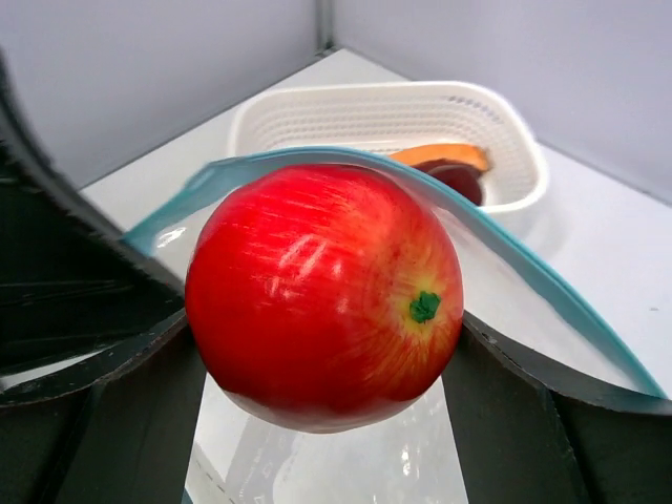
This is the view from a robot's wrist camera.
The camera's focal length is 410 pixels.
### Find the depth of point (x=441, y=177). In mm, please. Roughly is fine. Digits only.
473

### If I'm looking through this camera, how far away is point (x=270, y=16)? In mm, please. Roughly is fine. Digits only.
717

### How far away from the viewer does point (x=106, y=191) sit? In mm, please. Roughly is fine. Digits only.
551

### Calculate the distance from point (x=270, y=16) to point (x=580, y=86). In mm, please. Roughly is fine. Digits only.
513

